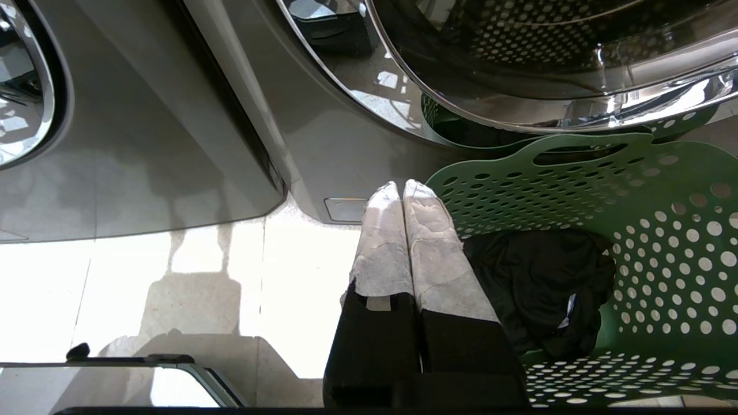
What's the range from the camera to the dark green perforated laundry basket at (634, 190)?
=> Around 519 mm.
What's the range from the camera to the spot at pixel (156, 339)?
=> Around 648 mm.
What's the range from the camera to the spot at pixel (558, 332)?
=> Around 592 mm.
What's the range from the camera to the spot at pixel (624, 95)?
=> Around 353 mm.
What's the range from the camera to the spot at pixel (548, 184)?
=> Around 483 mm.
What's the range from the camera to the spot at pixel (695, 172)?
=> Around 447 mm.
